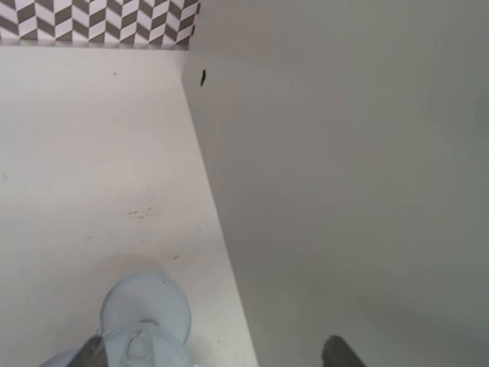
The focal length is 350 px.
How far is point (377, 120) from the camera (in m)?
0.21
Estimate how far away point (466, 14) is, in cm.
16.1
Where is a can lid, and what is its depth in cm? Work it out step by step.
Location: (146, 297)
Endpoints: (104, 299), (190, 311)
Apparent size = √((190 − 104)² + (311 − 299)²) = 87 px
True size ≈ 7.1 cm
Distance from the camera = focal length × true size ÷ apparent size = 350 × 7.1 ÷ 87 = 28.6 cm
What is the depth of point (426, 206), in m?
0.18
